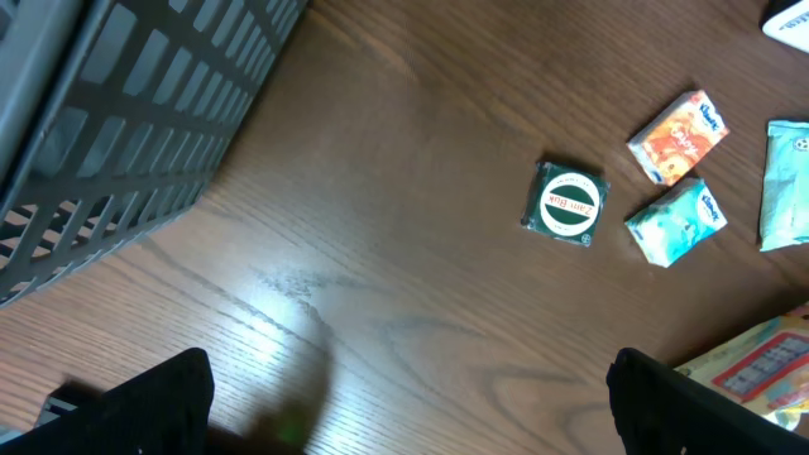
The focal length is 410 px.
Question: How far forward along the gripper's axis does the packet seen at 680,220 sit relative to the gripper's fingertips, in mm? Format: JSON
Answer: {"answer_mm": 263}

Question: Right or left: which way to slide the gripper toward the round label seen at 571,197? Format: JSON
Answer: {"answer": "right"}

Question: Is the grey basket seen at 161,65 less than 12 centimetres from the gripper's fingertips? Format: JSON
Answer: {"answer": false}

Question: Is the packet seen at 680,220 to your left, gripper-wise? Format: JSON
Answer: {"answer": false}

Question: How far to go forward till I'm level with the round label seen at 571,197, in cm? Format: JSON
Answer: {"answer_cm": 26.7}

